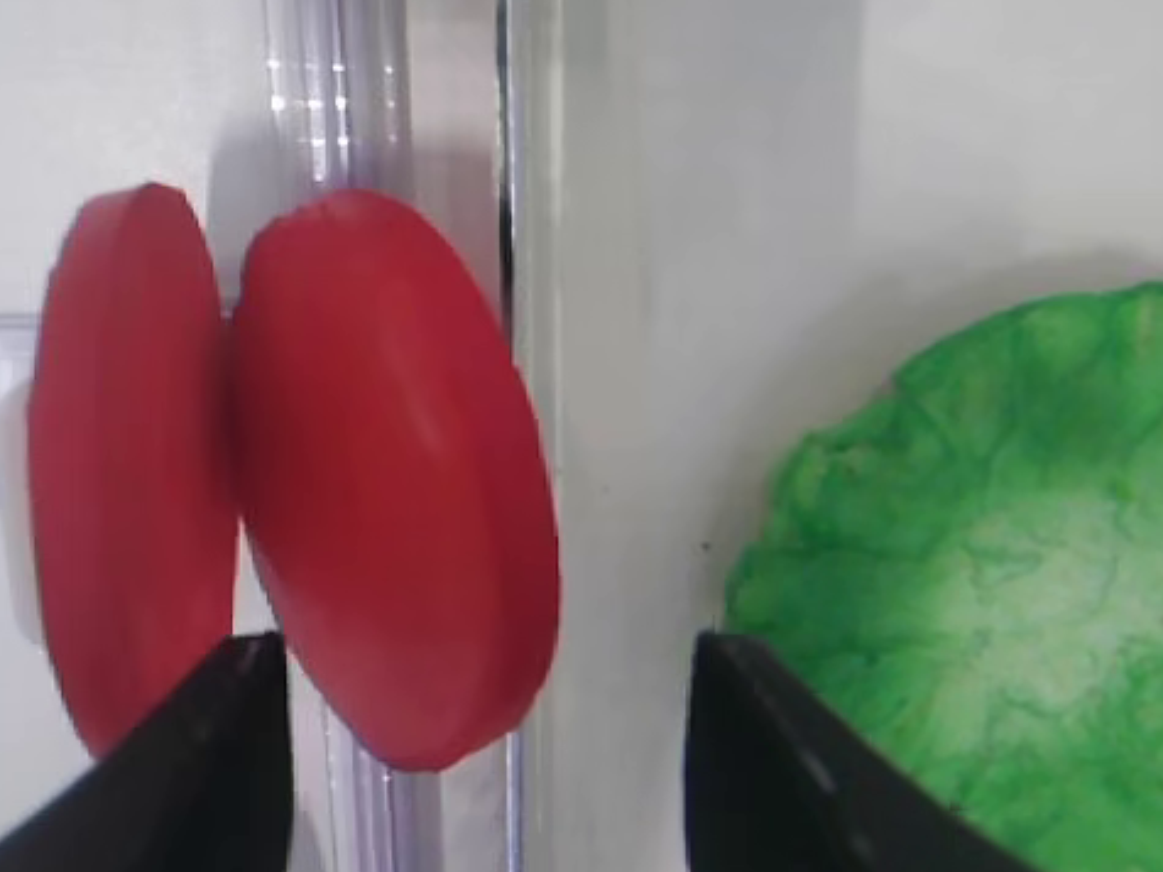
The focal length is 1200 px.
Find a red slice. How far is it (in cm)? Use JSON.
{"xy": [385, 434], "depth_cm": 14.0}
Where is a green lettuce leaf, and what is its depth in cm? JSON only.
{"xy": [1005, 567], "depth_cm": 20.4}
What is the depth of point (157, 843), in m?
0.08
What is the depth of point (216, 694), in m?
0.10
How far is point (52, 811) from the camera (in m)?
0.08
